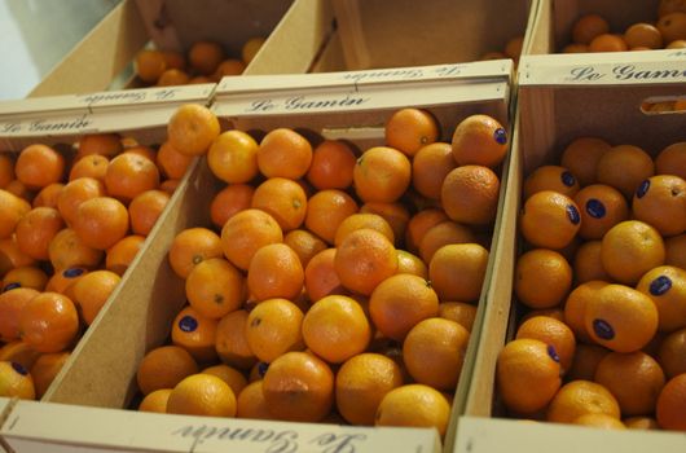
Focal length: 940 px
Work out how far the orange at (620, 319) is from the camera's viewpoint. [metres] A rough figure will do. The depth is 0.94 metres.
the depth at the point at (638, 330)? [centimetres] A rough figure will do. Roughly 94 centimetres from the viewpoint.
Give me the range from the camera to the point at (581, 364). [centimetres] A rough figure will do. 100 centimetres from the camera.
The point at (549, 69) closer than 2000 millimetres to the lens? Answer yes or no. yes
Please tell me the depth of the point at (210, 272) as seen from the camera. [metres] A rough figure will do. That's 1.13 metres.
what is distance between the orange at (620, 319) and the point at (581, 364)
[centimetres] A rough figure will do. ~8 centimetres
